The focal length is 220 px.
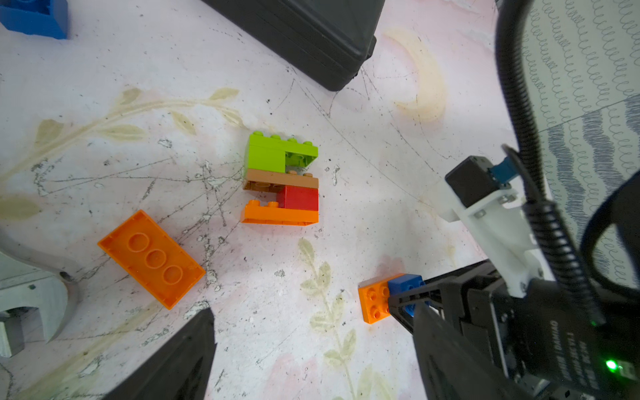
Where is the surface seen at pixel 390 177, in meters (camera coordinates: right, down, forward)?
(0.096, -0.021, 0.286)

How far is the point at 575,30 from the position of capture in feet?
1.553

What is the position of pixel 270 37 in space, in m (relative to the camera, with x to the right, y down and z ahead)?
(-0.046, -0.153, 0.232)

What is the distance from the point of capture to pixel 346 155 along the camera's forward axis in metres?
0.265

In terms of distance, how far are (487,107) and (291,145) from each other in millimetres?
428

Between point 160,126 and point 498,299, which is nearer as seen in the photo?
point 498,299

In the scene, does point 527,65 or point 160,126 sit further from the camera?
point 527,65

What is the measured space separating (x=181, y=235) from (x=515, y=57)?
0.787 ft

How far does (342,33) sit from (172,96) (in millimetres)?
165

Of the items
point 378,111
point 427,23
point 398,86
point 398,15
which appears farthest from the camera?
point 427,23

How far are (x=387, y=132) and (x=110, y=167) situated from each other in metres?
0.290

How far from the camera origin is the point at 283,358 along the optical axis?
193 millimetres

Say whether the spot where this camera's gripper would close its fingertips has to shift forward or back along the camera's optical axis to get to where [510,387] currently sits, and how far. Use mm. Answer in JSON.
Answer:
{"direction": "back", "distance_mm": 39}

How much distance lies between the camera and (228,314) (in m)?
0.184

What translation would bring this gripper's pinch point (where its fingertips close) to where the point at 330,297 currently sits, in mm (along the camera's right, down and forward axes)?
(15, 45, 126)

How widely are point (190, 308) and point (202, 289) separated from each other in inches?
0.58

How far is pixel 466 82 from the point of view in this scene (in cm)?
41.2

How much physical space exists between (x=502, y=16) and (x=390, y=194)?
0.189 meters

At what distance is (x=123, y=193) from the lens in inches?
6.75

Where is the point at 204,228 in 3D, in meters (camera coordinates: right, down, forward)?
(-0.093, 0.027, 0.189)

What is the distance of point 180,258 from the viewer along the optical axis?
0.169 meters

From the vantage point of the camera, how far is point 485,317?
0.440 feet

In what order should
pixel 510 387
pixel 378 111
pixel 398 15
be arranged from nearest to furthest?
1. pixel 510 387
2. pixel 378 111
3. pixel 398 15

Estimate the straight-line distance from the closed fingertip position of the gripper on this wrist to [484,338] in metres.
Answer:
0.114

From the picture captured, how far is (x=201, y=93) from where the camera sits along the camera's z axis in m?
0.210

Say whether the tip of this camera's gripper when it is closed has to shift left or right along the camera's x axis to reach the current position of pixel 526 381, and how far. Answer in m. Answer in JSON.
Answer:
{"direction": "right", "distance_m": 0.130}

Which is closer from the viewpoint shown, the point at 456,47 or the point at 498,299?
the point at 498,299
